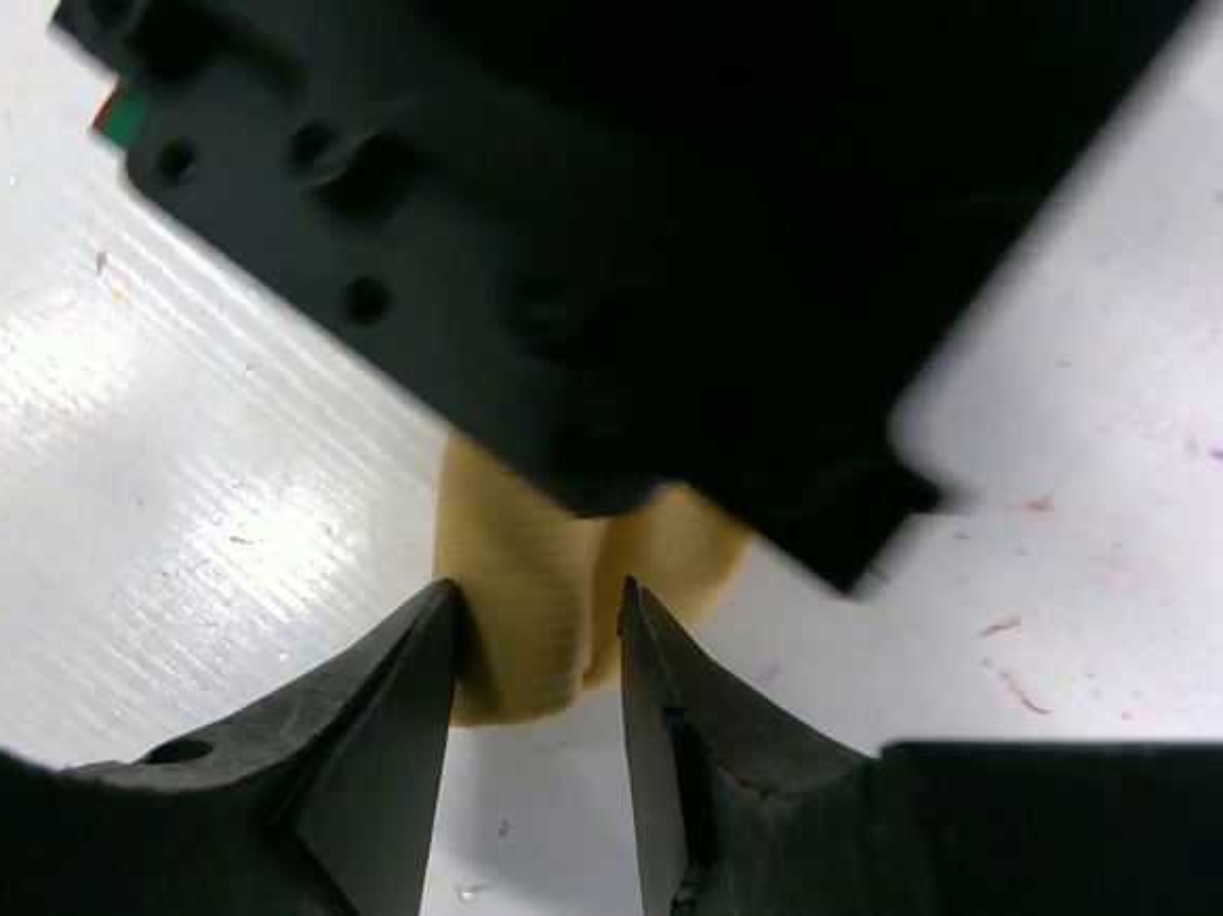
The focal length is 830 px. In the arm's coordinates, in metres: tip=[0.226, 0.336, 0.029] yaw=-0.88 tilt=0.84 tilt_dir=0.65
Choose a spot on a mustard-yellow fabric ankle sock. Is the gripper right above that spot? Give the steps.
Mustard-yellow fabric ankle sock: at (537, 569)
Where the gripper would land: (537, 602)
Error right in the picture ~ 0.000 m
Error up in the picture ~ 0.006 m
Picture right, in the arm's axes = (cos(yaw), sin(yaw)) = (cos(-0.88), sin(-0.88)) = (0.637, -0.771)
Picture up, in the arm's axes = (-sin(yaw), cos(yaw)) = (0.771, 0.637)
Move = error right * picture right + error up * picture up = 0.000 * (0.637, -0.771) + 0.006 * (0.771, 0.637) = (0.005, 0.004) m
Target = tip + move = (0.226, 0.336) + (0.005, 0.004) = (0.231, 0.340) m
Distance to move = sqrt(0.005**2 + 0.004**2) = 0.006 m
Lined up (within 0.02 m)? 0.006 < 0.02, so yes
